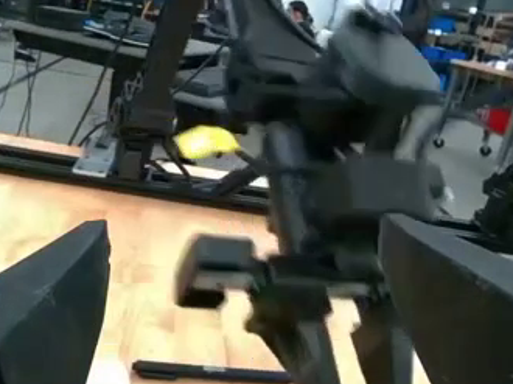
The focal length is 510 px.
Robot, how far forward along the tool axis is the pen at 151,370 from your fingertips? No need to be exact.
For the fingertips to be even with the pen at 151,370, the arm must advance 22 centimetres.

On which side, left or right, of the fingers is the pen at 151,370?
Relative to the gripper, the pen at 151,370 is on the left.

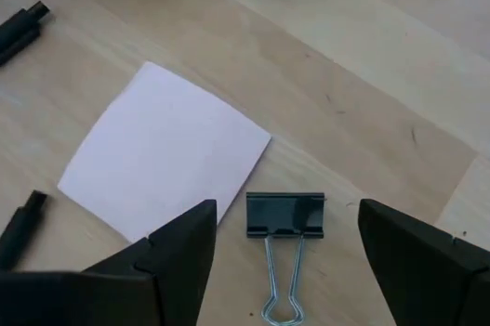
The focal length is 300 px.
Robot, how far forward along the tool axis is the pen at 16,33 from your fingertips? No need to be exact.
For the fingertips to be even with the pen at 16,33, the arm must advance 8 centimetres.

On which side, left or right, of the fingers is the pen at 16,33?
Relative to the gripper, the pen at 16,33 is on the left.

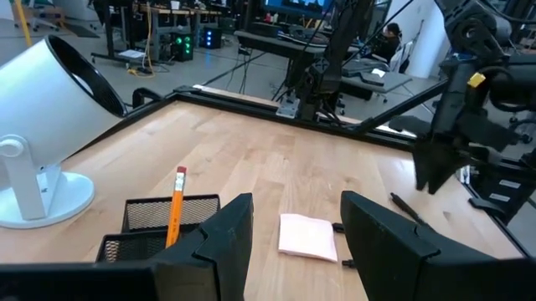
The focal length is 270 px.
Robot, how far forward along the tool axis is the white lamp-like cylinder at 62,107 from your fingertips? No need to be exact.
For the fingertips to be even with the white lamp-like cylinder at 62,107, the arm must advance 16 centimetres.

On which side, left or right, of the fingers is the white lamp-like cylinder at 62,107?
Relative to the gripper, the white lamp-like cylinder at 62,107 is on the left.

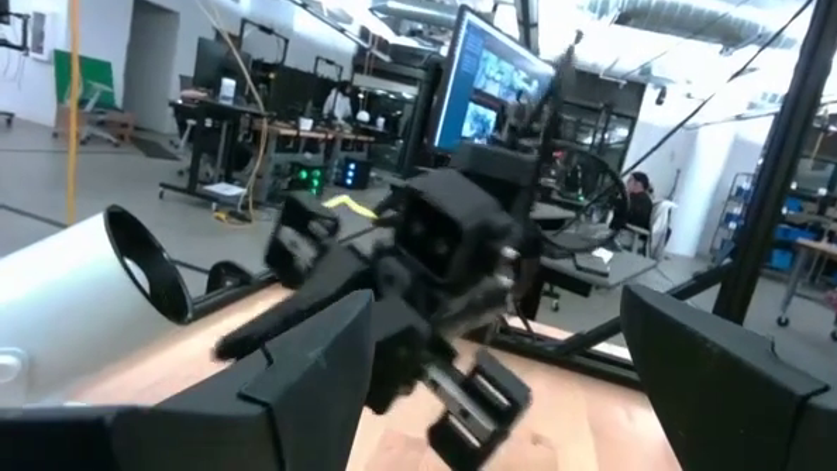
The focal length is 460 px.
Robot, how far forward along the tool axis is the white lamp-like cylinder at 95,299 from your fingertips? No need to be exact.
For the fingertips to be even with the white lamp-like cylinder at 95,299, the arm must advance 17 centimetres.

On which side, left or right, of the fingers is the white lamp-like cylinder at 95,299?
Relative to the gripper, the white lamp-like cylinder at 95,299 is on the left.

